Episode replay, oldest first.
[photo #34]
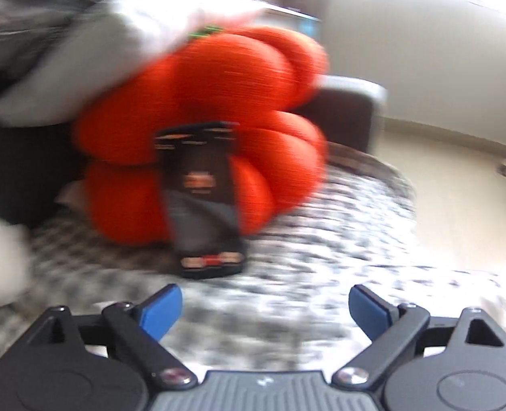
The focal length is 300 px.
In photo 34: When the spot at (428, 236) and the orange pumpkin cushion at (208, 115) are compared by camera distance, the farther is the spot at (428, 236).
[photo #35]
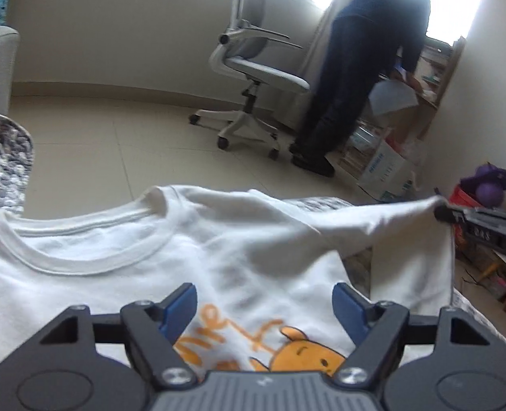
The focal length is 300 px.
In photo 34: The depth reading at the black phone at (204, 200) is 11.5 inches.
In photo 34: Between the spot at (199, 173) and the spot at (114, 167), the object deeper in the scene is the spot at (114, 167).
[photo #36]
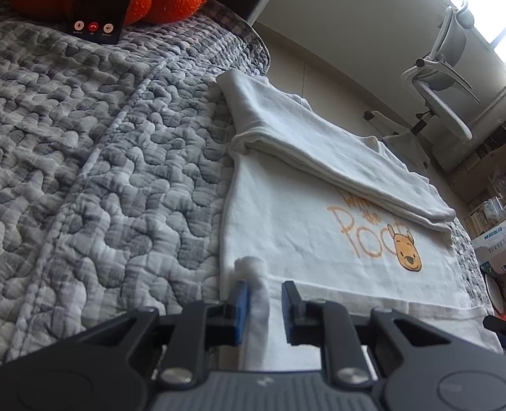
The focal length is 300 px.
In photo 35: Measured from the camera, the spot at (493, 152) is 52.1 inches away.
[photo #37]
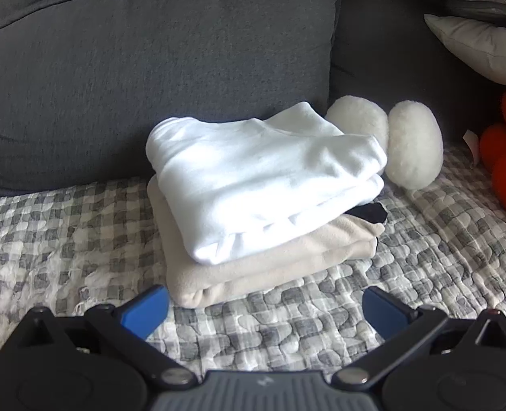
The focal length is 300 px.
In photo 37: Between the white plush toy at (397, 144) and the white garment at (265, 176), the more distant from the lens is the white plush toy.
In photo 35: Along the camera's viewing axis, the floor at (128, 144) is 49.9 inches out.
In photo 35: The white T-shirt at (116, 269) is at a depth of 7.0 inches.
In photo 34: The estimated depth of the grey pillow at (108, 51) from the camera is 9.2 inches.
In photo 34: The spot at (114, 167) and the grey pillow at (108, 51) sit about 6.3 inches from each other.
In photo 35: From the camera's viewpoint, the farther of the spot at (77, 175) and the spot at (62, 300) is the spot at (77, 175).
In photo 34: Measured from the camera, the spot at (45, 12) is 9.7 inches away.
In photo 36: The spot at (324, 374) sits 2.4 inches from the camera.
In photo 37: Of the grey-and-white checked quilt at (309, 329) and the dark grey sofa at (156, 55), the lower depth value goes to the grey-and-white checked quilt.
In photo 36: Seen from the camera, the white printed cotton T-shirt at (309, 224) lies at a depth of 9.8 inches.
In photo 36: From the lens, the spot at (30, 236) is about 5.8 inches away.
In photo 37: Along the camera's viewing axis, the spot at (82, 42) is 11.5 inches out.
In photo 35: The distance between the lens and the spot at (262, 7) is 62.9 inches.
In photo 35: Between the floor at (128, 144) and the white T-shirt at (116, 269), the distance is 48.5 inches.
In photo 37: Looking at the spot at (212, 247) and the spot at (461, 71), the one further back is the spot at (461, 71).
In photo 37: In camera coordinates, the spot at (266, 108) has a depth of 13.8 inches.
